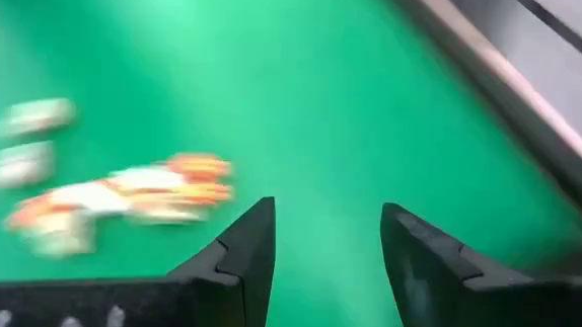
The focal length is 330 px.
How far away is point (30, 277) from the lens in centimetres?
22.4

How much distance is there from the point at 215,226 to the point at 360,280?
0.107 metres

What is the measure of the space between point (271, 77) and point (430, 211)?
169mm

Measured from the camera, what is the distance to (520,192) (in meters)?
0.244

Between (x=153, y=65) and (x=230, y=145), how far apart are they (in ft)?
0.375

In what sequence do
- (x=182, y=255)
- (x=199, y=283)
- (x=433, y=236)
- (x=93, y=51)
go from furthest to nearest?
(x=93, y=51) → (x=182, y=255) → (x=433, y=236) → (x=199, y=283)

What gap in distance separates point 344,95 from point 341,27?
7.8cm

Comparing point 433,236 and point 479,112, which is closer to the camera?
point 433,236

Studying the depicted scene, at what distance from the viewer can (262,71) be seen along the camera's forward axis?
0.291m

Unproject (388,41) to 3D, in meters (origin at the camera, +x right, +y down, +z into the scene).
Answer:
(0.091, -0.115, 0.304)

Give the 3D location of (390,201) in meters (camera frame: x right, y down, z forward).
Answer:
(0.074, 0.028, 0.243)

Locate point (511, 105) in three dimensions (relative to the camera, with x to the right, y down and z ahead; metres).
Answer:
(0.186, -0.049, 0.272)

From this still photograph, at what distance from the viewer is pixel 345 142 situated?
10.33 inches

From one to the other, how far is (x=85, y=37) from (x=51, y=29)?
3.9 cm

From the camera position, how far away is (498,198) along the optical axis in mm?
241

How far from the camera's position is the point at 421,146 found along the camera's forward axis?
261 millimetres

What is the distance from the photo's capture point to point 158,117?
274 mm

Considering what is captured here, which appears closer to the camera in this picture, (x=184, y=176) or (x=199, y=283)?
(x=199, y=283)

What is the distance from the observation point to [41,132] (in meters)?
0.274

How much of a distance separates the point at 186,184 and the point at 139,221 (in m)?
0.042

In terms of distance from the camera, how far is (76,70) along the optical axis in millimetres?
300

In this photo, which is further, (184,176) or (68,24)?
(68,24)

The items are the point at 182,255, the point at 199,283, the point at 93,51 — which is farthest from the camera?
the point at 93,51
